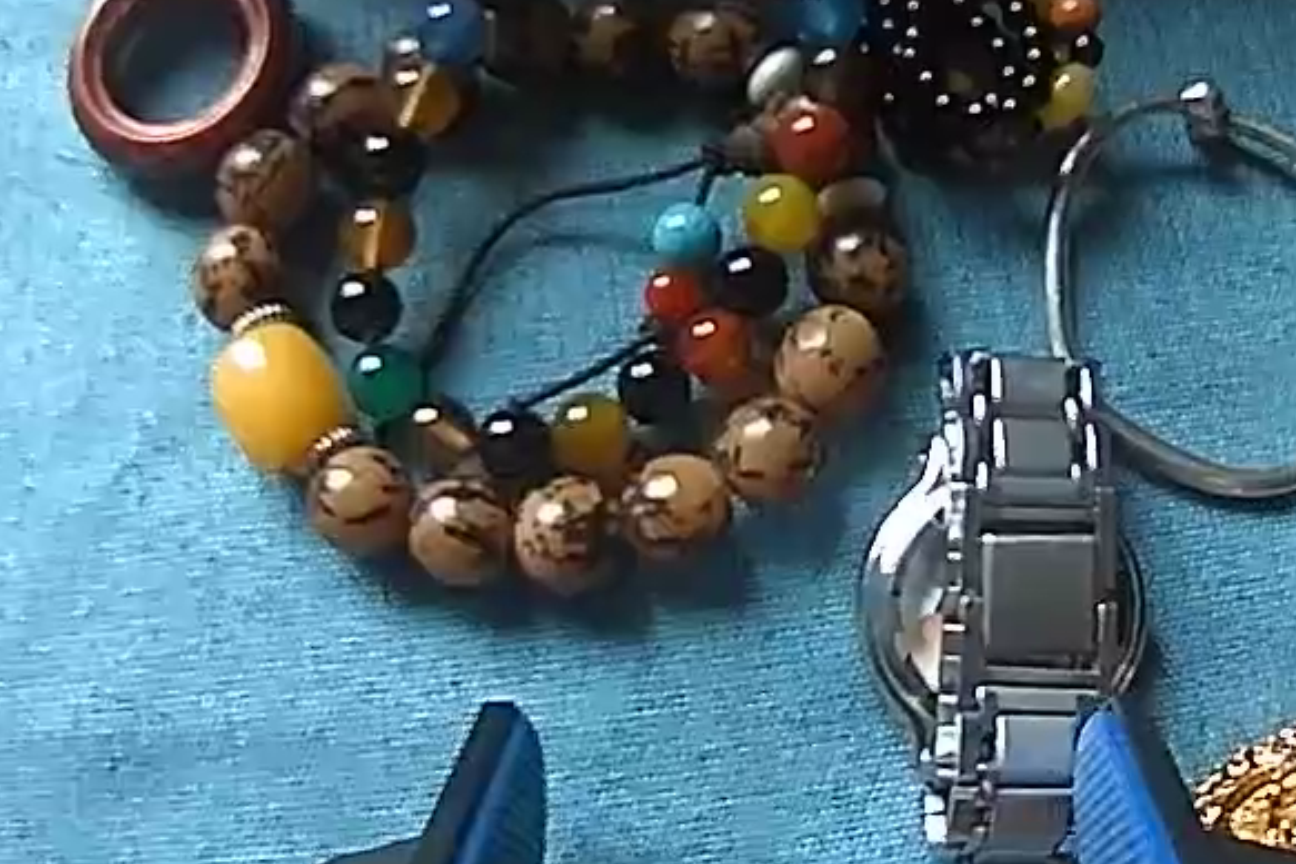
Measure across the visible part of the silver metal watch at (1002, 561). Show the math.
Actual size ≈ 5.2 cm
Edge pixels: (1002, 354), (1002, 858)
Size in the image = 858 - 354 = 504 px
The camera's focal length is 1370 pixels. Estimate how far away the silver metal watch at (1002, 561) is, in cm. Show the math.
Distance from the camera = focal length · actual size / size in the image = 1370 · 5.2 / 504 = 14.1 cm
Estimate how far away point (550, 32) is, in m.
0.150
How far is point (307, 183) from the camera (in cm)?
14.5
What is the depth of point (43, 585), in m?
0.135
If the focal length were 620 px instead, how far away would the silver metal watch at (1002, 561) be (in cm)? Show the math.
Distance from the camera = focal length · actual size / size in the image = 620 · 5.2 / 504 = 6.4 cm
